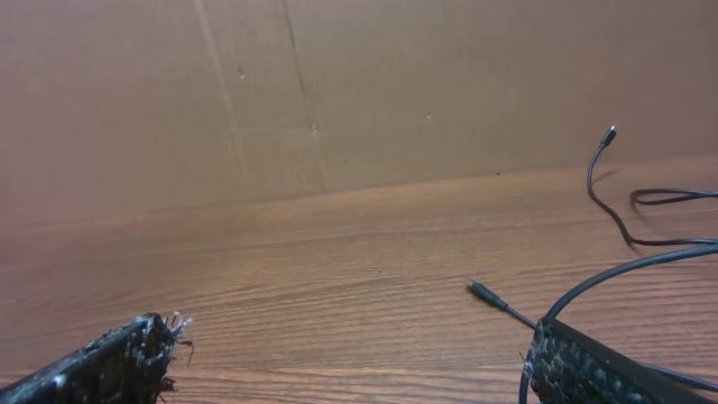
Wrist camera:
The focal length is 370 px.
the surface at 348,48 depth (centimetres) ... 54.9
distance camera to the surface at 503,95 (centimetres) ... 54.5
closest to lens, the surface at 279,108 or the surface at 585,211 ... surface at 585,211
